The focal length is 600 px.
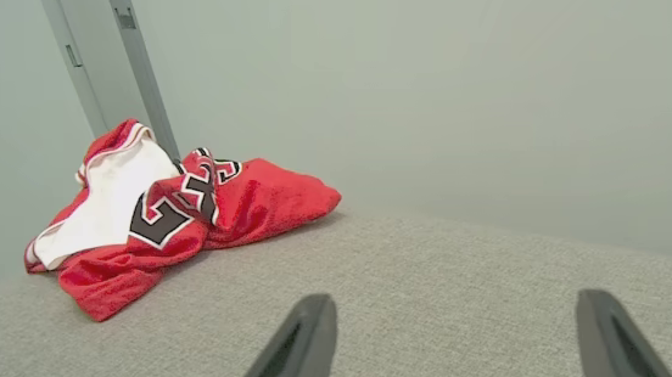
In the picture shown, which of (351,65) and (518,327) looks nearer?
(518,327)

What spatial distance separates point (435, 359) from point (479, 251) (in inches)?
5.02

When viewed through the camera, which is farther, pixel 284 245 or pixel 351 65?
pixel 351 65

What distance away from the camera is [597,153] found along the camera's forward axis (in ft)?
2.159

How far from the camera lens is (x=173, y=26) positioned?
3.536ft

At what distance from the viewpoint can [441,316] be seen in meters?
0.330

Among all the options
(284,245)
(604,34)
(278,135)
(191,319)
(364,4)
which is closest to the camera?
(191,319)

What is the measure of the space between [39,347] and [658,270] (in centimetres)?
38.8

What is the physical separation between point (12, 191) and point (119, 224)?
2.050 feet

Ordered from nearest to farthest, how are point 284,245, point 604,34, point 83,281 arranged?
point 83,281, point 284,245, point 604,34

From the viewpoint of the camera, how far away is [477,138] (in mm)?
758

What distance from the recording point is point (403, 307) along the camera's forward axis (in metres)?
0.345

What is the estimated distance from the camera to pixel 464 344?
301 mm

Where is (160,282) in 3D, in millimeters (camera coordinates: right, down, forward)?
(-121, 67, 439)

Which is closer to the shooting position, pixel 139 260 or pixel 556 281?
pixel 556 281

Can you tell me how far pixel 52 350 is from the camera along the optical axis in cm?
38.4

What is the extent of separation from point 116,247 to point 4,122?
0.652 m

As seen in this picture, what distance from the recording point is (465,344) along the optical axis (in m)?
0.301

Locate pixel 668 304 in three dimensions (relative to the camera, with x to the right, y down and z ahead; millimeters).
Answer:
(184, 63, 304)

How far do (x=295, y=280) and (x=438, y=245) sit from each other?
0.105 metres

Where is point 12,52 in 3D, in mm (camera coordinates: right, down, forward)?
(-480, -200, 1011)

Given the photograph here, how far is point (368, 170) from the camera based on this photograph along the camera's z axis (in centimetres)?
90.8

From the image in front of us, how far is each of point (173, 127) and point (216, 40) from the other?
23.9cm
